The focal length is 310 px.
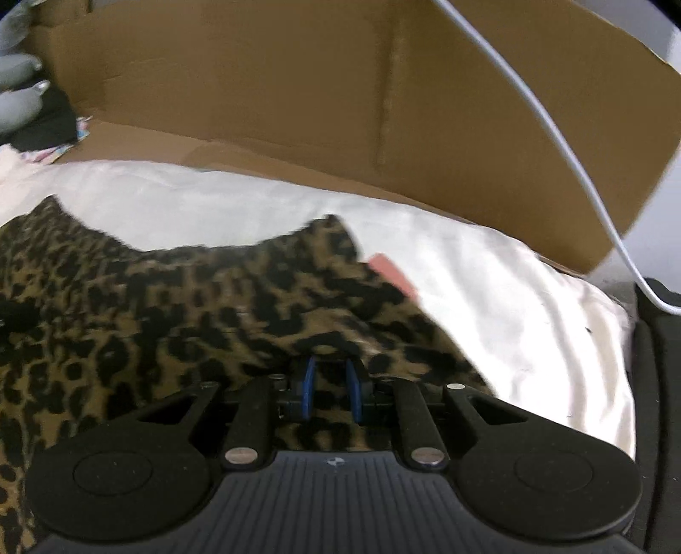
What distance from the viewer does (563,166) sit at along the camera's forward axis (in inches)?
6.84

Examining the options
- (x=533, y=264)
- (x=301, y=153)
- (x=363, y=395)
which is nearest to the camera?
(x=363, y=395)

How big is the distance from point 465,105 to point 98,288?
0.255 metres

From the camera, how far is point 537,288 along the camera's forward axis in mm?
175

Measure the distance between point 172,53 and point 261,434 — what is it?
0.393m

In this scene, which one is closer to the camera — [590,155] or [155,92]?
[590,155]

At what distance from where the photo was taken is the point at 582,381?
14.0cm

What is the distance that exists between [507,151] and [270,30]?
22.3 centimetres

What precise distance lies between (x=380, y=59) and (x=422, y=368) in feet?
0.695

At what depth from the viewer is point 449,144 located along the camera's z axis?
211 mm

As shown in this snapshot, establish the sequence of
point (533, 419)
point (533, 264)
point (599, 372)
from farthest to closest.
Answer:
point (533, 264)
point (599, 372)
point (533, 419)

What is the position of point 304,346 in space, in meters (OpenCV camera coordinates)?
(-0.012, 0.022, 0.117)

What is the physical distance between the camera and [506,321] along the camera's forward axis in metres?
0.162

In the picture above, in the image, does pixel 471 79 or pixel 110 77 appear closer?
pixel 471 79

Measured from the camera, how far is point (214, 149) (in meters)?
0.291

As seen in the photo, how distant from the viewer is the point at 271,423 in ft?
0.225

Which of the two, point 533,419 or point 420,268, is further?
point 420,268

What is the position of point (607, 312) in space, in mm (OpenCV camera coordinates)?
(212, 18, 179)

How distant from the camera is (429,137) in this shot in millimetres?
214

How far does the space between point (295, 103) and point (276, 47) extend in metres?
0.059

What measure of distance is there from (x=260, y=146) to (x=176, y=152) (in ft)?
0.323

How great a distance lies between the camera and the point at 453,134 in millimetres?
204

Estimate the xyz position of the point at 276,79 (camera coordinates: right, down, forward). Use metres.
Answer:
(-0.056, -0.193, 0.240)
